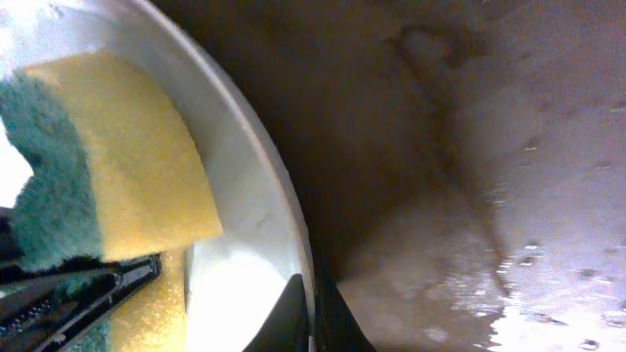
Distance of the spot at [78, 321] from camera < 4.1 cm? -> No
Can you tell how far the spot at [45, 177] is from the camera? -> Estimated at 8.1 cm.
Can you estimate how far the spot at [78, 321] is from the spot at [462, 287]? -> 10.7 cm or so.
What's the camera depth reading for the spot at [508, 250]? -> It's roughly 8.0 cm from the lens.
